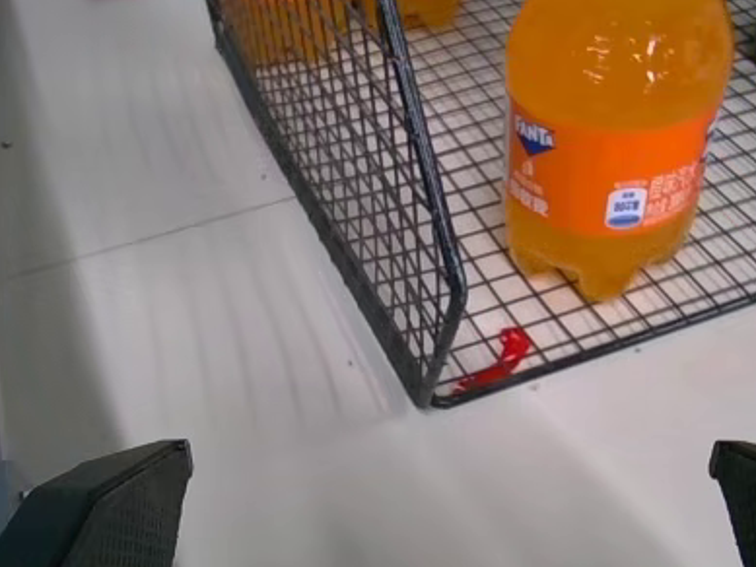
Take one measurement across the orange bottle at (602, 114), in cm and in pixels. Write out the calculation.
True size ≈ 5.6 cm
Edges: (507, 110), (715, 119)
Size in pixels = √((715 - 507)² + (119 - 110)²) = 208 px
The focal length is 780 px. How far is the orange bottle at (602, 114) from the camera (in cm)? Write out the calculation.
Distance = focal length · true size / size in pixels = 780 · 5.6 / 208 = 21.0 cm
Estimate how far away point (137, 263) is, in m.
0.285
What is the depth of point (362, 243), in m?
0.277
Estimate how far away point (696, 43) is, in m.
0.194
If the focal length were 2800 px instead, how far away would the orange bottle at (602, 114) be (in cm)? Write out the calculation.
Distance = focal length · true size / size in pixels = 2800 · 5.6 / 208 = 75.4 cm
